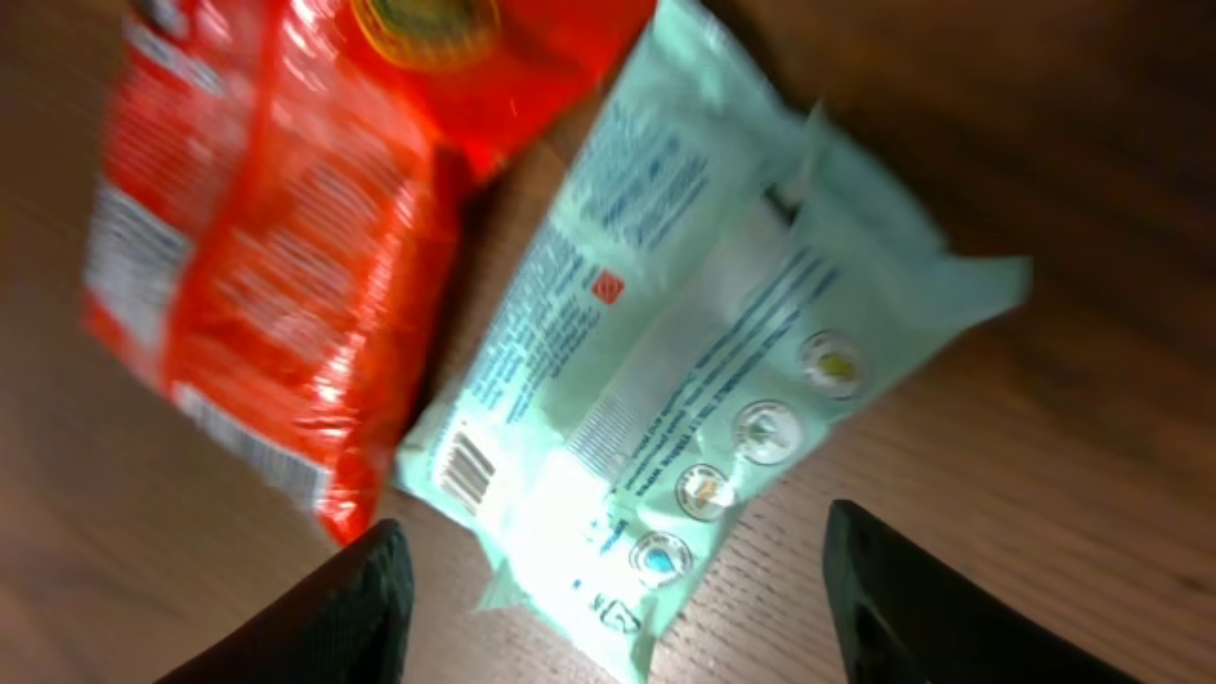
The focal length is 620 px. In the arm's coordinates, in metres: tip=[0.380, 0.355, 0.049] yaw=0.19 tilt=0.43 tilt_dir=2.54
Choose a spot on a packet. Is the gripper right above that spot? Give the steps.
Packet: pixel (318, 116)
Going straight down, the gripper lands at: (646, 499)
Error right in the picture ≈ -0.066 m
Error up in the picture ≈ 0.075 m
Picture right, in the arm's axes = (cos(yaw), sin(yaw)) = (cos(0.19), sin(0.19)) = (0.982, 0.189)
Picture up, in the arm's axes = (-sin(yaw), cos(yaw)) = (-0.189, 0.982)
Move = error right × picture right + error up × picture up = -0.066 × (0.982, 0.189) + 0.075 × (-0.189, 0.982) = (-0.079, 0.061) m
Goal = tip + move = (0.380, 0.355) + (-0.079, 0.061) = (0.301, 0.416) m
Length of the move = √((-0.079)² + 0.061²) = 0.100 m
Lined up (within 0.02 m)? 0.100 ≥ 0.02, so no
